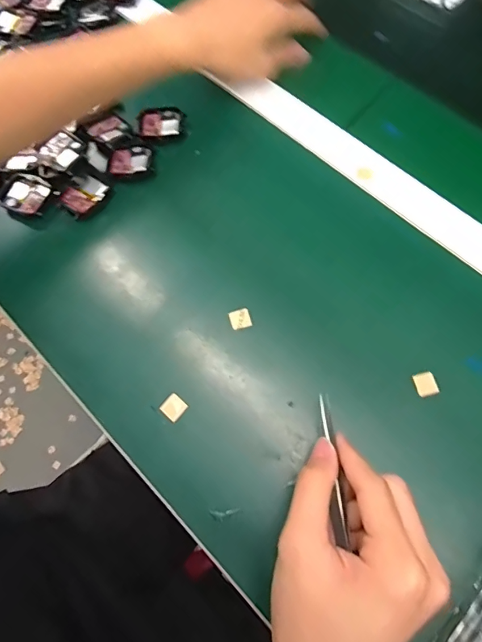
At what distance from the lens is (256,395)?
1.120 ft

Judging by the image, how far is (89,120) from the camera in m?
0.435

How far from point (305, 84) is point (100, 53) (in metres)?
0.320

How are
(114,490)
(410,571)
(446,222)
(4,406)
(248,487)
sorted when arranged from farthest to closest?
(4,406) → (114,490) → (446,222) → (248,487) → (410,571)

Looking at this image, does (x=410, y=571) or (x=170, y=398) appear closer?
(x=410, y=571)

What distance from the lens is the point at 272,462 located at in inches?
12.74

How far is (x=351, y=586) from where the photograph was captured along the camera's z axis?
0.235 metres

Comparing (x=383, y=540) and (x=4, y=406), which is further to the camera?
(x=4, y=406)

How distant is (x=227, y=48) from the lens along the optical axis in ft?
1.262

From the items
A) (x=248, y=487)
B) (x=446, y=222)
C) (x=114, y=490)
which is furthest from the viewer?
(x=114, y=490)

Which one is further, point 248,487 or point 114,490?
point 114,490

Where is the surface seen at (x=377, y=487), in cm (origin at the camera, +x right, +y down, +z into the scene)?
(7.9, 9.6, 26.1)

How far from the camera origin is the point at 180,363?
1.159 feet

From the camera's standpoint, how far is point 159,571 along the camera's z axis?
48.3 centimetres

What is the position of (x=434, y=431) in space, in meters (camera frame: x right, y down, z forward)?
(0.161, 0.091, 0.367)

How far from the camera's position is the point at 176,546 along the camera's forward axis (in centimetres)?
49.3

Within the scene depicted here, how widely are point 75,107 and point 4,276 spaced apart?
159mm

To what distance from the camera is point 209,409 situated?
1.117ft

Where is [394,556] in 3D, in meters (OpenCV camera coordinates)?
(0.079, 0.120, 0.231)

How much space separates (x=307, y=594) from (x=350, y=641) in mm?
29

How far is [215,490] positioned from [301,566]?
9.3cm

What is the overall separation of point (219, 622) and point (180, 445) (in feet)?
0.863

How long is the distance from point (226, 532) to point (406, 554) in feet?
0.416
